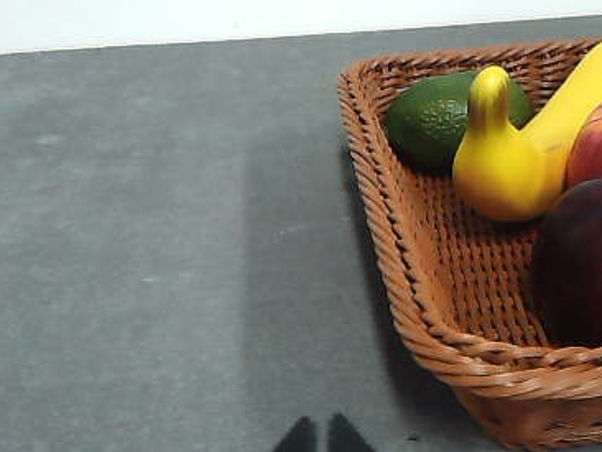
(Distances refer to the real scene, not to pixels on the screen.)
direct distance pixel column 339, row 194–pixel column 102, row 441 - 0.210 m
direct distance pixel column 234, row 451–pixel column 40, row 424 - 0.078 m
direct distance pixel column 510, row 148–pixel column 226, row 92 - 0.322 m
